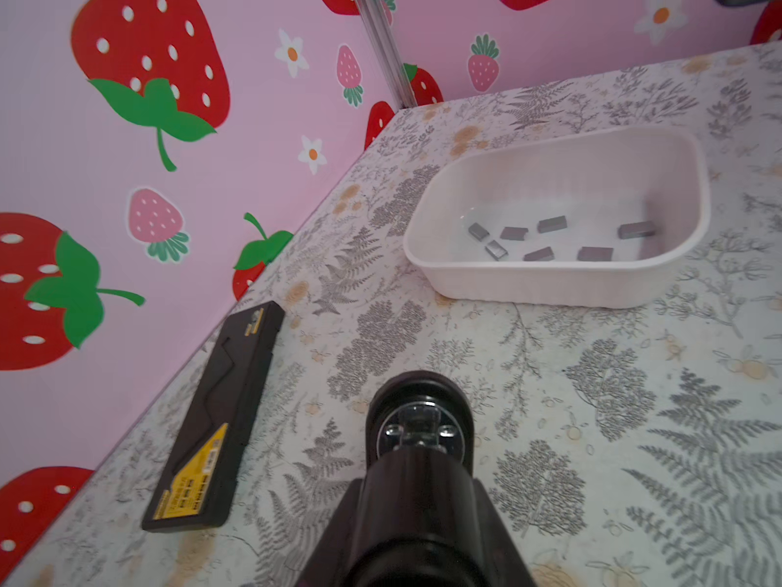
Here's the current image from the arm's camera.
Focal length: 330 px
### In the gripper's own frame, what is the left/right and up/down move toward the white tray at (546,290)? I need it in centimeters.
Shift 11.3 centimeters right and 2.6 centimeters down.

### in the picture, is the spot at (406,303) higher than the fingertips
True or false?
True.

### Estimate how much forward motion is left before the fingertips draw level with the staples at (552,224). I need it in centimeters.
28.6 centimeters in the pointing direction.

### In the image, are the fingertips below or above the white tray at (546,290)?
The fingertips appear below the white tray at (546,290) in the image.

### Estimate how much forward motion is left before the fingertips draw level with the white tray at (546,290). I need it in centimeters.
19.3 centimeters in the pointing direction.

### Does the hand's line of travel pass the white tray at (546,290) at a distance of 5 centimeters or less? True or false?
False

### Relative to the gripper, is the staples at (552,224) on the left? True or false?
False

